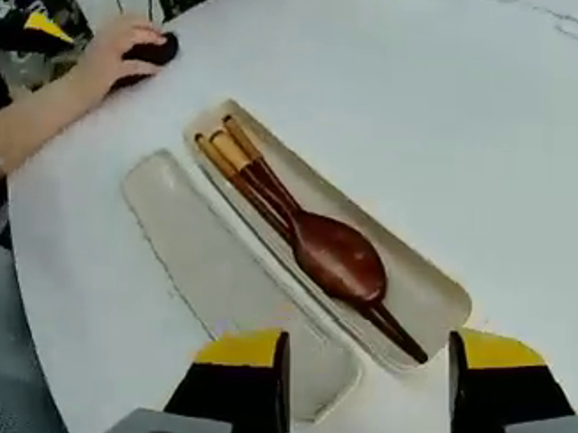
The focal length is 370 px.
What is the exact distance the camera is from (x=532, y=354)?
8.4 cm

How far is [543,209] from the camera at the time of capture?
0.198 m

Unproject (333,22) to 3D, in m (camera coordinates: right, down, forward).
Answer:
(0.043, -0.213, 0.370)

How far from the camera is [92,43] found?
1.187 feet

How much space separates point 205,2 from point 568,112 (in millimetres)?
506

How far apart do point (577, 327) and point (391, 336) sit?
10.6cm

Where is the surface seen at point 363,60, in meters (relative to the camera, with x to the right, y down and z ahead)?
(0.066, -0.143, 0.317)

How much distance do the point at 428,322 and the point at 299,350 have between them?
70 mm

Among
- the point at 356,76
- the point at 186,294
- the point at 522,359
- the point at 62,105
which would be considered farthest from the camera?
the point at 62,105

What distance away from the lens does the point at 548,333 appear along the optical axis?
0.160 m

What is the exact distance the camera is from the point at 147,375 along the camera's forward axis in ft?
0.678

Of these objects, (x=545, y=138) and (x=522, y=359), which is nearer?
(x=522, y=359)

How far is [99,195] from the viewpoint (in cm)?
30.4

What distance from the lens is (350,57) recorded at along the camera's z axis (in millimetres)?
325

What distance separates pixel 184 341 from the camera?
214 millimetres

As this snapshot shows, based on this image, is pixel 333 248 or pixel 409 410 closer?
pixel 409 410

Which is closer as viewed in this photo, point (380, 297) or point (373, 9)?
point (380, 297)

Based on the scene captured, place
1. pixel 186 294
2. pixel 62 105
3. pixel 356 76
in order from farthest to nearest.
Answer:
pixel 62 105
pixel 356 76
pixel 186 294

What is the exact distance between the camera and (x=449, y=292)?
17.0 cm

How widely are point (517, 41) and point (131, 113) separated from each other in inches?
15.94

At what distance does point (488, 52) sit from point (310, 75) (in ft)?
0.567

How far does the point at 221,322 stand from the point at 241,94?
0.208 meters

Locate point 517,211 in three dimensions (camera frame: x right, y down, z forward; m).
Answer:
(0.141, 0.000, 0.203)
